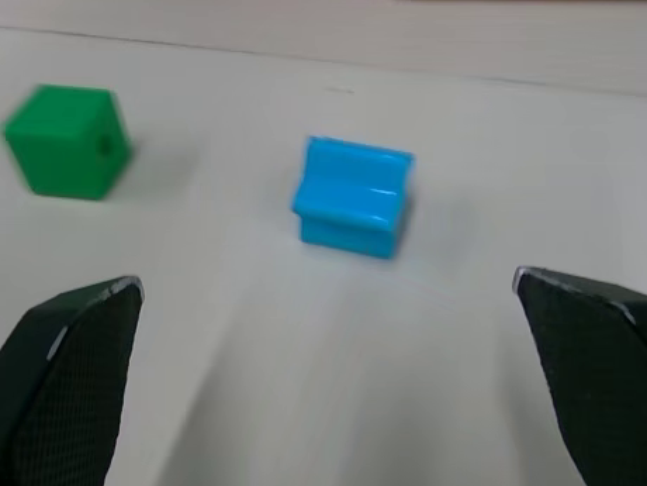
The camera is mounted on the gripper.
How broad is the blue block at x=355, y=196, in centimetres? Roughly 3.2 cm
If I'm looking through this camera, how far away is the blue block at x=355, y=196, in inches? Roughly 6.4 in
